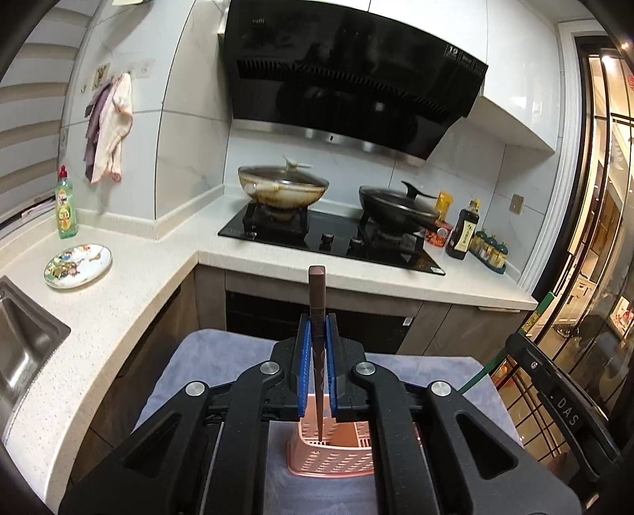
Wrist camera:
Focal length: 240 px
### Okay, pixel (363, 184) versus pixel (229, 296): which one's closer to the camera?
Pixel (229, 296).

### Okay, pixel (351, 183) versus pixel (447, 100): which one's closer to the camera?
Pixel (447, 100).

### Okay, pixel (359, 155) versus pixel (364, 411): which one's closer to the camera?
Pixel (364, 411).

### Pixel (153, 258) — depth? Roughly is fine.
Approximately 50 centimeters.

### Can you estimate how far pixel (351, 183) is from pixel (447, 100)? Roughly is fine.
Approximately 60 centimeters.

